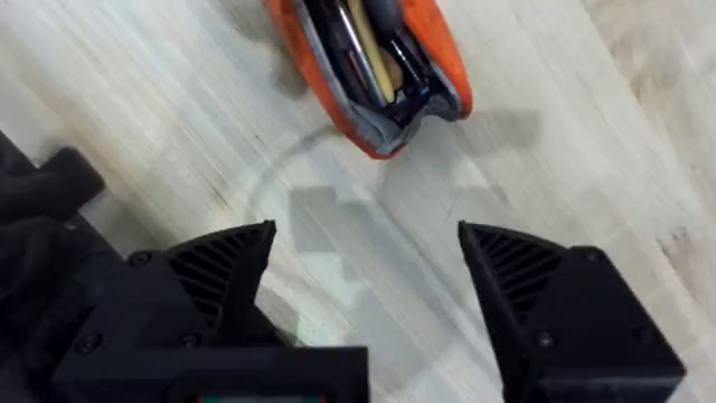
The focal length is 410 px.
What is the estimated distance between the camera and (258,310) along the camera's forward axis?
0.397m

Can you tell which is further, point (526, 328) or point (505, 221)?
point (505, 221)

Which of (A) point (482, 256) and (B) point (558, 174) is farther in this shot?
(B) point (558, 174)

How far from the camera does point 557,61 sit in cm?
33.4

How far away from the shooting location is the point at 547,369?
0.331 ft

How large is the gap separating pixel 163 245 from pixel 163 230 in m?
0.015

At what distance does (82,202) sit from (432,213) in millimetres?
312

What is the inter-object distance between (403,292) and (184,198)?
22.0cm

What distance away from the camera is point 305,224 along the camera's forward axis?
14.73 inches

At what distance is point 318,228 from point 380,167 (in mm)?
81

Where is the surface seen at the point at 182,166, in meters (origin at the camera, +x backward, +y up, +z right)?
(-0.362, 0.026, -0.159)

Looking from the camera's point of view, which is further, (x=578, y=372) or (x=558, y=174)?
(x=558, y=174)

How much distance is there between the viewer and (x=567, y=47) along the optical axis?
1.086 feet

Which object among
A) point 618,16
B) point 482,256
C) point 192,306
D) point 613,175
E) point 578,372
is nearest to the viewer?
point 578,372

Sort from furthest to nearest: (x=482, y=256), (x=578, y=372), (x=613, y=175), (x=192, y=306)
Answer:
(x=613, y=175) → (x=482, y=256) → (x=192, y=306) → (x=578, y=372)

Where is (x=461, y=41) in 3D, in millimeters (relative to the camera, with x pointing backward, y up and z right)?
(-332, 125, 80)

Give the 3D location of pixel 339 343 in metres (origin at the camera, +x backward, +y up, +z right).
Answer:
(-0.403, -0.145, -0.023)

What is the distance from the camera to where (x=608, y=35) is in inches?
12.90

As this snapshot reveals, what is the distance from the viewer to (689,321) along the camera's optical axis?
39.1cm

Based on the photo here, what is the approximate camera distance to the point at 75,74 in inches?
13.57

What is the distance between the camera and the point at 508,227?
14.58 inches

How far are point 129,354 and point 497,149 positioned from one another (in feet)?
1.036

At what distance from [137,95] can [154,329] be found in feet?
0.979
